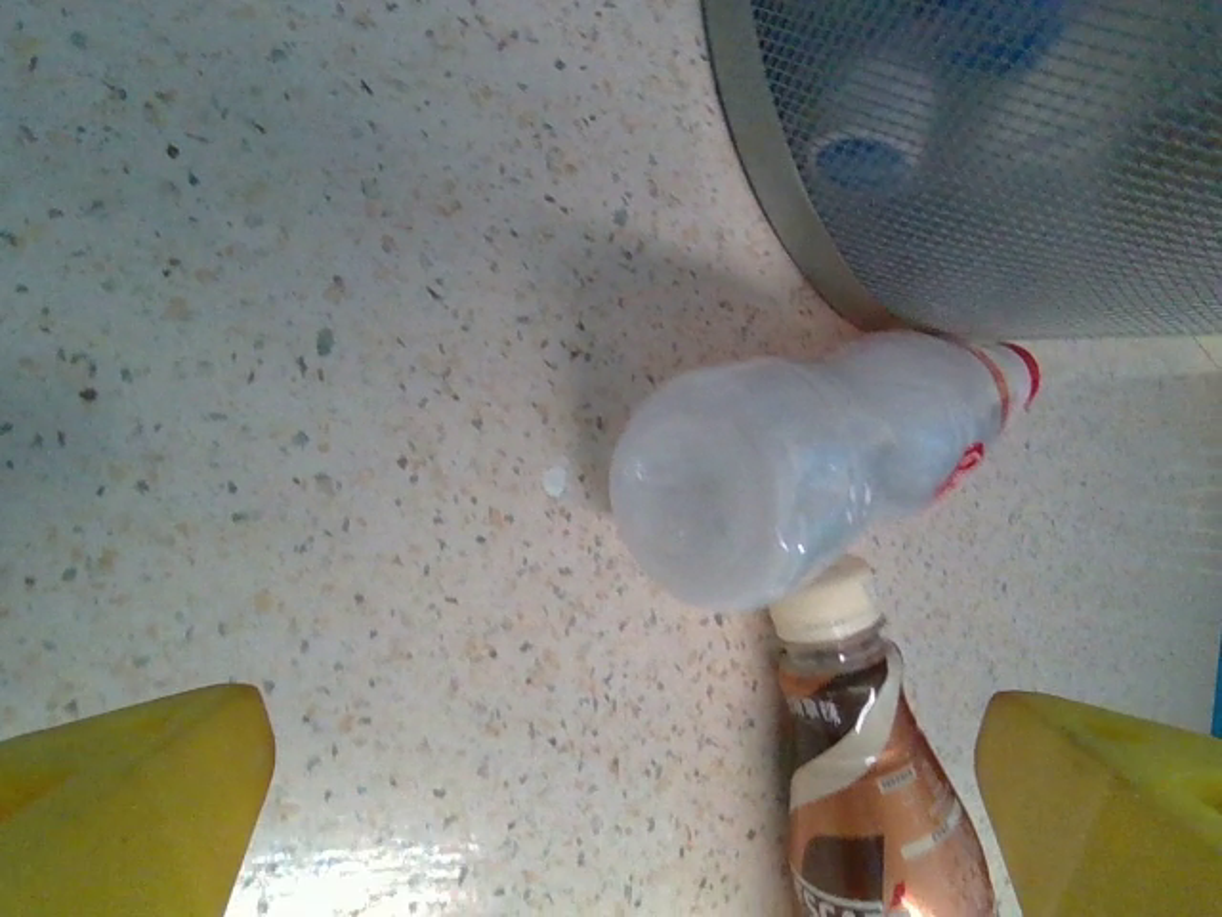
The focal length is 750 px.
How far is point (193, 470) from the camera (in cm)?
13.5
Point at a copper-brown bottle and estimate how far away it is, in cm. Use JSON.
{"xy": [884, 841], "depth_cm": 20.6}
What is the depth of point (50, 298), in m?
0.121
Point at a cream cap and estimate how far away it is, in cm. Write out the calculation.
Pixel: (833, 610)
Edges: (777, 632), (868, 586)
Apparent span = √((868 − 777)² + (632 − 586)²) = 102 px
True span ≈ 3.0 cm
Depth = focal length × true span / apparent span = 750 × 3.0 / 102 = 22.1 cm
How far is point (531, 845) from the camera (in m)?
0.183
